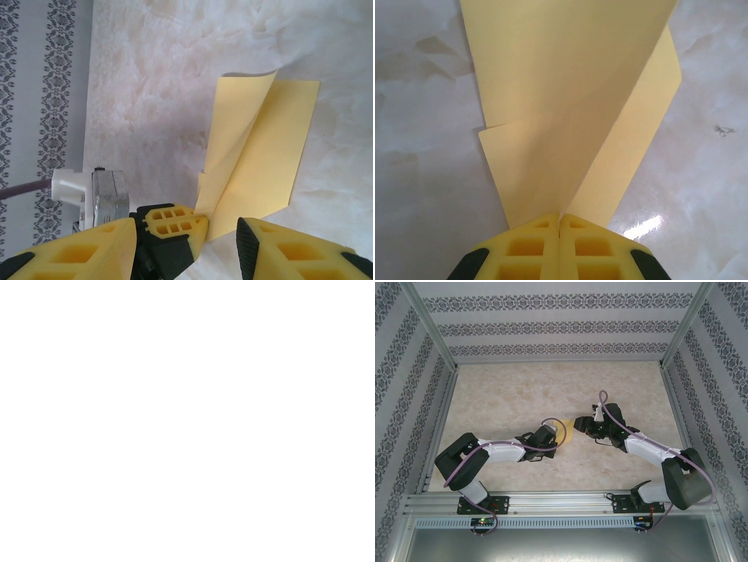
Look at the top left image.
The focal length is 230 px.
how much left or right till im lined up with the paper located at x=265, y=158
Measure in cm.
Should be 7 cm right.

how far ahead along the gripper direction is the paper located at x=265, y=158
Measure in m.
Looks like 0.10 m.

